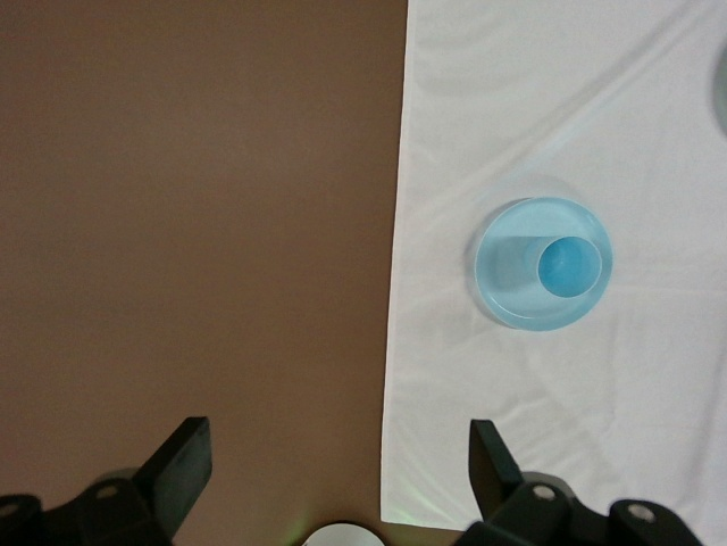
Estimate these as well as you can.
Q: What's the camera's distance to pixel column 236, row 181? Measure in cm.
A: Around 60.0 cm.
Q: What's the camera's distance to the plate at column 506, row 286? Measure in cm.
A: Around 60.7 cm.
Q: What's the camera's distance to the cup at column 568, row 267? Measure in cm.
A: Around 57.3 cm.
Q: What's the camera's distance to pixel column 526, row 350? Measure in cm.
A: Around 63.0 cm.
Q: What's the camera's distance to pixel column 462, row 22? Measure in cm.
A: Around 55.1 cm.
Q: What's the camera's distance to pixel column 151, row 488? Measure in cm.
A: Around 11.4 cm.
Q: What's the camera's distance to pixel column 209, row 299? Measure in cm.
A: 63.4 cm.
